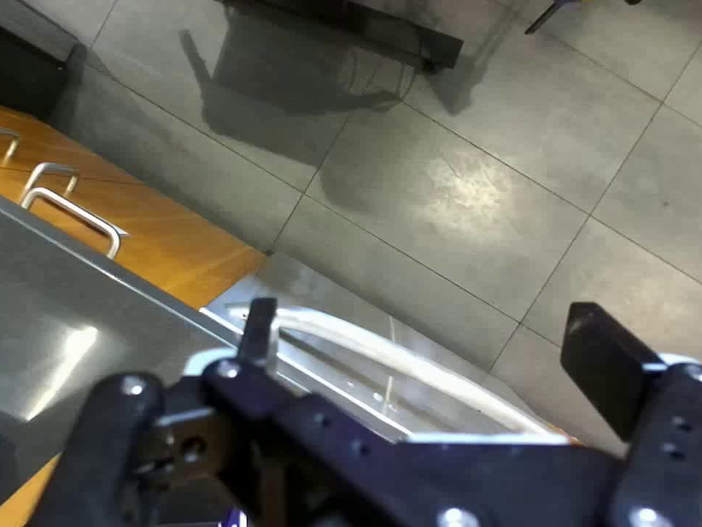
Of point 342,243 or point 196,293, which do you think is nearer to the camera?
point 196,293

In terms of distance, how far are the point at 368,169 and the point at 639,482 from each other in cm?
121.6

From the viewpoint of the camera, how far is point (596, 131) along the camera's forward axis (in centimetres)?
127.6

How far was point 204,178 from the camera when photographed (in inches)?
49.38

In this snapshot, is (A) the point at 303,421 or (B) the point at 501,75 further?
(B) the point at 501,75

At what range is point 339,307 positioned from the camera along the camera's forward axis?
2.999 ft

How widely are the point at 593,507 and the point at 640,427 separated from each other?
0.063 ft

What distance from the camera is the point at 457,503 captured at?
0.235 feet

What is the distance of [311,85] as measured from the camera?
48.72 inches

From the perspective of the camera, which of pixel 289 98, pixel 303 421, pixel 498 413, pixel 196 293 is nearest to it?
pixel 303 421

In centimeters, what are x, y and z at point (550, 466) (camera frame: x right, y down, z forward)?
(3.3, 3.4, 9.1)

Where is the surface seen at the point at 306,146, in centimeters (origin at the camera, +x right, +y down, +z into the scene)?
(-10.6, -27.5, 125.3)

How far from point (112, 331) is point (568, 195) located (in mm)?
1138

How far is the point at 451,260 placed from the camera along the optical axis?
129.9cm

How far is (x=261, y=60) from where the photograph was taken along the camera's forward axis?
1227 millimetres

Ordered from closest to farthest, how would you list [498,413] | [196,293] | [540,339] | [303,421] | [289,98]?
[303,421] → [498,413] → [196,293] → [289,98] → [540,339]

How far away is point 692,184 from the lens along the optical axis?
1.295 metres

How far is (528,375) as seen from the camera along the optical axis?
1.329 m

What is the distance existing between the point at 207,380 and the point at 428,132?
1.218m

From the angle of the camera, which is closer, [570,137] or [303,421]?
[303,421]

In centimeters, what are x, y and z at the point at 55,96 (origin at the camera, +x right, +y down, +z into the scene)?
(-67.3, -37.9, 119.3)

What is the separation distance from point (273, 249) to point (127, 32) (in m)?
0.599

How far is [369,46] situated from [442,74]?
0.178m
